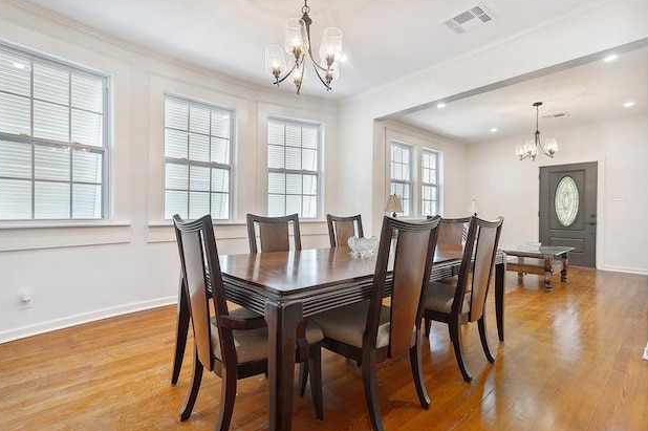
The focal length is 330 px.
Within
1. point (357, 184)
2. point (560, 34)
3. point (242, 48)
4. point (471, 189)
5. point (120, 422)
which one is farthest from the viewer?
point (471, 189)

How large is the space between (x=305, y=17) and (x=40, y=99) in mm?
2497

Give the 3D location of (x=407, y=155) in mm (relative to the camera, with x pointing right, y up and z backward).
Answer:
(1655, 1188, -6517)

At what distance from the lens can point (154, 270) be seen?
3.55 m

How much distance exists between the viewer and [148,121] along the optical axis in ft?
11.4

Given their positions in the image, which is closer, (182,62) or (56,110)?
(56,110)

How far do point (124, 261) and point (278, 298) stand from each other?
9.05 feet

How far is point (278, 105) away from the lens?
4.56m

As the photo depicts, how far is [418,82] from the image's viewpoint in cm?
404

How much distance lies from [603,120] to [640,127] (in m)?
0.52

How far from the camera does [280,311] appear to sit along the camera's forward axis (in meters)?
1.28

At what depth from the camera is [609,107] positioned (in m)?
5.19

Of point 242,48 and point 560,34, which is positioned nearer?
point 560,34

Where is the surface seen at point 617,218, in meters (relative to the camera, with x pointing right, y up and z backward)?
(5.27, -0.06, -5.94)

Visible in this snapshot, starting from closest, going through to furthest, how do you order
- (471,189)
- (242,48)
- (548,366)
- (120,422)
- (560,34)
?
(120,422) < (548,366) < (560,34) < (242,48) < (471,189)

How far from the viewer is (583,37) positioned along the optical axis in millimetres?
2754

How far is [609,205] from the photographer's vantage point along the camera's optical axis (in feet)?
19.7

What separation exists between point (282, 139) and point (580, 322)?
405 centimetres

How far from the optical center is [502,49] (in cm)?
325

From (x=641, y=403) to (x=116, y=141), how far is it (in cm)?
449

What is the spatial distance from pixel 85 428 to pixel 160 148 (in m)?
2.76

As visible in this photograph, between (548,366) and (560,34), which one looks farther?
(560,34)

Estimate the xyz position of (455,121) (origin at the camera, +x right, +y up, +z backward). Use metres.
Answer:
(2.41, 1.73, -6.02)
